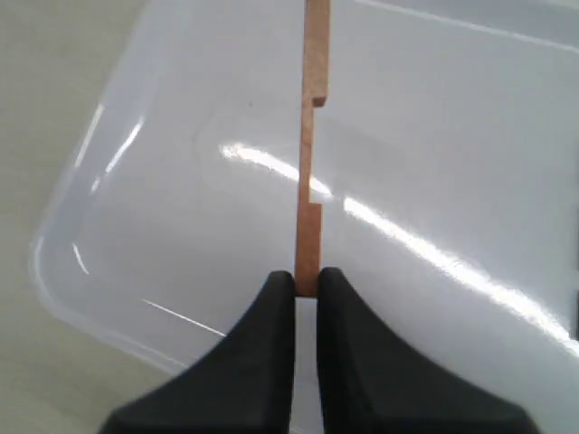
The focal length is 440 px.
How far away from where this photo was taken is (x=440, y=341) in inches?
6.52

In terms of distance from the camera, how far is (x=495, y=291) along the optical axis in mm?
166

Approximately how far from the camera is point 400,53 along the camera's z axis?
0.192 m

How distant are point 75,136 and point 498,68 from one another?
188mm

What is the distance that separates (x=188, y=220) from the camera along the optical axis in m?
0.191

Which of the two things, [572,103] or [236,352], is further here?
[572,103]

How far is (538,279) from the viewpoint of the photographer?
0.165m

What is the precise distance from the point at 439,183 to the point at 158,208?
11.8 centimetres

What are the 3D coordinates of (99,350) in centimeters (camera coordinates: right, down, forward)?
(-7.8, 6.2, 18.5)

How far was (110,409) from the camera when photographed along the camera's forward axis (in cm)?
18.0

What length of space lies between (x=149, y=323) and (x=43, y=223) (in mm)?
66

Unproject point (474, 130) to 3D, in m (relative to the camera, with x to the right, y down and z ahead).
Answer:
(0.075, -0.027, 0.180)

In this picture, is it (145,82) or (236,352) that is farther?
(145,82)

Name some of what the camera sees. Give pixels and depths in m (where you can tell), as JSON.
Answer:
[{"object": "white tray", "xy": [137, 208], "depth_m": 0.196}, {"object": "stick", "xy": [306, 141]}]

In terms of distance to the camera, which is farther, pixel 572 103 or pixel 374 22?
pixel 374 22

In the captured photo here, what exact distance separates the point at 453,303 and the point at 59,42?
21.7cm

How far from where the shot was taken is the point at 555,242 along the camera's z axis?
166mm

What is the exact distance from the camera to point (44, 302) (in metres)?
0.192
